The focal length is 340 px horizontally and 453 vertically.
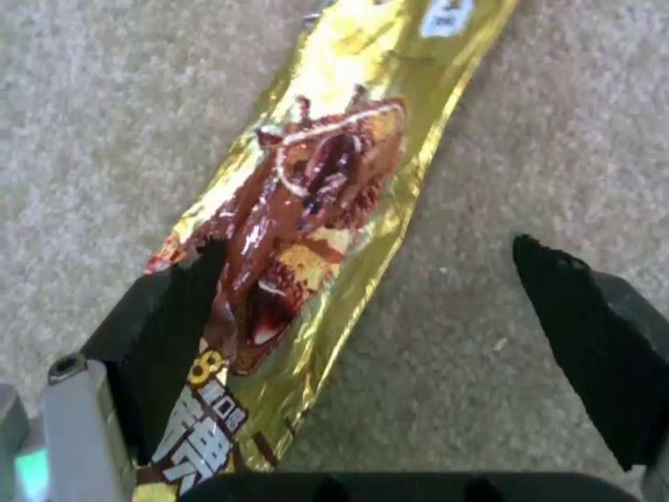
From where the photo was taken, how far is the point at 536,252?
108 millimetres

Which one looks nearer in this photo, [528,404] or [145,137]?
[528,404]

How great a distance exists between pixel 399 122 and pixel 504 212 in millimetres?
45

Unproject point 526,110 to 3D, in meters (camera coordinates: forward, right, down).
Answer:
(0.125, 0.070, -0.039)

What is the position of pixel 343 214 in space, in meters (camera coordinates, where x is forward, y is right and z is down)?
(0.123, 0.003, -0.010)

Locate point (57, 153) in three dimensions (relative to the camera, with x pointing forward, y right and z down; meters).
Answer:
(0.135, -0.111, -0.029)

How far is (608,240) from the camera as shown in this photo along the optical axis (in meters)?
0.116

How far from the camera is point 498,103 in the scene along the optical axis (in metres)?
0.125

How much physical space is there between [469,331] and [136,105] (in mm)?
142

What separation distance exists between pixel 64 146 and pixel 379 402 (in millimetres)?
143

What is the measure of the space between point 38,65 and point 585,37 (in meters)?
0.218

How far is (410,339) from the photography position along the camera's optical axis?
11.6 cm

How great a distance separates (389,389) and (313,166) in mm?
64

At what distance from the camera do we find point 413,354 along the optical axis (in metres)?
0.115

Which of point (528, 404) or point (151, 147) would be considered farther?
point (151, 147)

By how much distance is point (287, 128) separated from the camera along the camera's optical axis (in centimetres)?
12.7

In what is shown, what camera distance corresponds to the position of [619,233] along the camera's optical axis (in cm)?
11.6

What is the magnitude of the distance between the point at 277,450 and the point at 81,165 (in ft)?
0.368

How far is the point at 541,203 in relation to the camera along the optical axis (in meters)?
0.120

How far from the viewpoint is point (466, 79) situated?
0.126 m
